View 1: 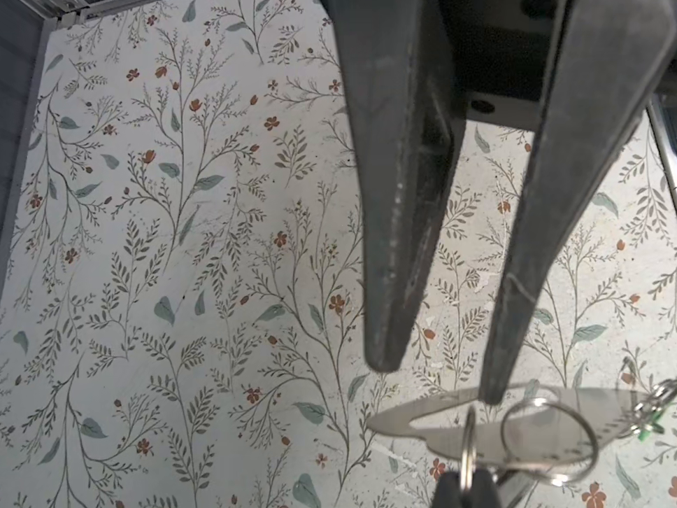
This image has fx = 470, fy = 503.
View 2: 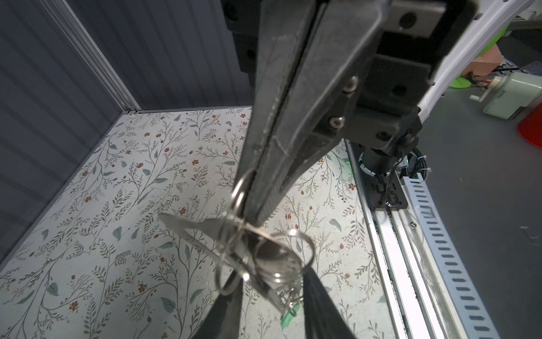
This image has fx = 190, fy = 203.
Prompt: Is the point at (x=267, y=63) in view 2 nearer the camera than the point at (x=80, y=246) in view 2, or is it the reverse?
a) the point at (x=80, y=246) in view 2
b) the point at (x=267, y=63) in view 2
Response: b

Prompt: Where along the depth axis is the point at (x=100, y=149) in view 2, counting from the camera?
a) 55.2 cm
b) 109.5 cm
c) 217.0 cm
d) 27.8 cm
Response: a

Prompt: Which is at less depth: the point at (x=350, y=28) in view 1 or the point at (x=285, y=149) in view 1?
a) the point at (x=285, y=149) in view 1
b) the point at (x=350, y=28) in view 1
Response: b

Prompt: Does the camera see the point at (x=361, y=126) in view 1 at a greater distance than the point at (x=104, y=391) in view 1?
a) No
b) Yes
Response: a

